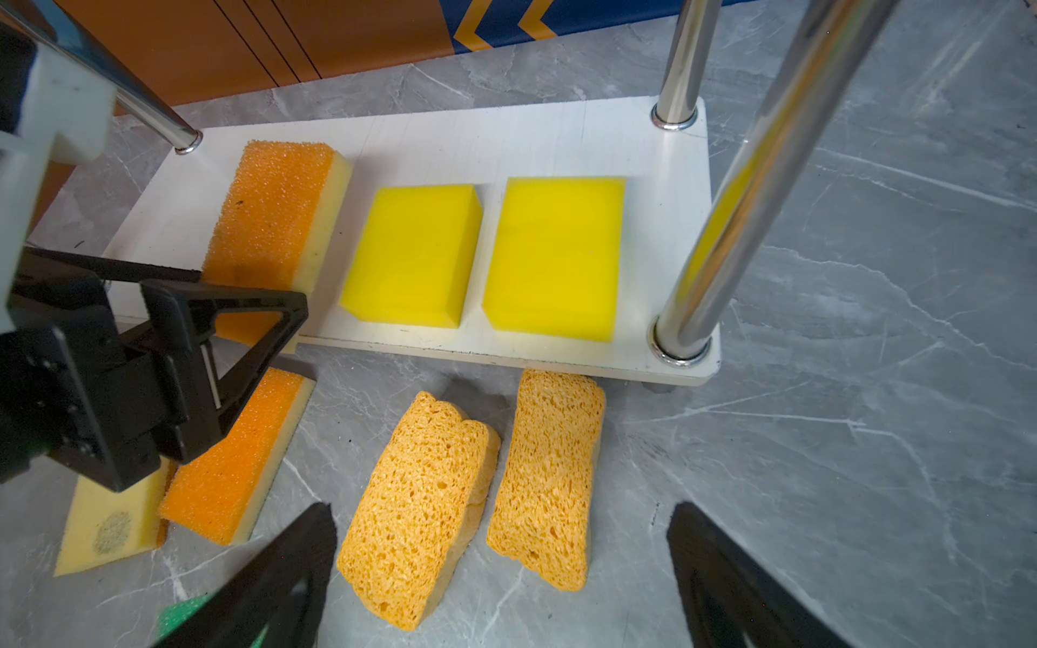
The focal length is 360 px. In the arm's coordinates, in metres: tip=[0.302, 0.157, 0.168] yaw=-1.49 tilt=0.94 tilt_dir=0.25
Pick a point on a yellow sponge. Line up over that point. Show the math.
Yellow sponge: at (552, 284)
Where the gripper would land: (553, 509)
Offset right in the picture ~ 0.013 m
Offset up in the picture ~ 0.100 m
Picture right, in the arm's axes = (cos(yaw), sin(yaw)) = (cos(-1.49), sin(-1.49)) = (0.081, -0.997)
Picture up, in the arm's axes = (-sin(yaw), cos(yaw)) = (0.997, 0.081)
Move = offset right * picture right + offset up * picture up = 0.013 * (0.081, -0.997) + 0.100 * (0.997, 0.081) = (0.101, -0.005) m
New position = tip + move = (0.302, 0.157) + (0.101, -0.005) = (0.403, 0.152) m
Length of the move = sqrt(0.101**2 + (-0.005)**2) = 0.101 m
Already lined up (within 0.02 m)? 0.101 >= 0.02, so no
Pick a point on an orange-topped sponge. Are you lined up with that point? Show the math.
Orange-topped sponge: at (271, 235)
Where the gripper would land: (553, 509)
Offset right in the picture ~ -0.142 m
Offset up in the picture ~ 0.133 m
Picture right, in the arm's axes = (cos(yaw), sin(yaw)) = (cos(-1.49), sin(-1.49)) = (0.081, -0.997)
Picture up, in the arm's axes = (-sin(yaw), cos(yaw)) = (0.997, 0.081)
Move = offset right * picture right + offset up * picture up = -0.142 * (0.081, -0.997) + 0.133 * (0.997, 0.081) = (0.121, 0.152) m
New position = tip + move = (0.302, 0.157) + (0.121, 0.152) = (0.423, 0.309) m
Length of the move = sqrt(0.121**2 + 0.152**2) = 0.194 m
Lined up (within 0.02 m)? 0.194 >= 0.02, so no
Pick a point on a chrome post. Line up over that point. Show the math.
Chrome post: at (840, 25)
Where the gripper would land: (553, 509)
Offset right in the picture ~ 0.073 m
Offset up in the picture ~ 0.073 m
Picture right, in the arm's axes = (cos(yaw), sin(yaw)) = (cos(-1.49), sin(-1.49)) = (0.081, -0.997)
Picture up, in the arm's axes = (-sin(yaw), cos(yaw)) = (0.997, 0.081)
Move = offset right * picture right + offset up * picture up = 0.073 * (0.081, -0.997) + 0.073 * (0.997, 0.081) = (0.079, -0.067) m
New position = tip + move = (0.302, 0.157) + (0.079, -0.067) = (0.381, 0.090) m
Length of the move = sqrt(0.079**2 + (-0.067)**2) = 0.104 m
Already lined up (within 0.02 m)? 0.104 >= 0.02, so no
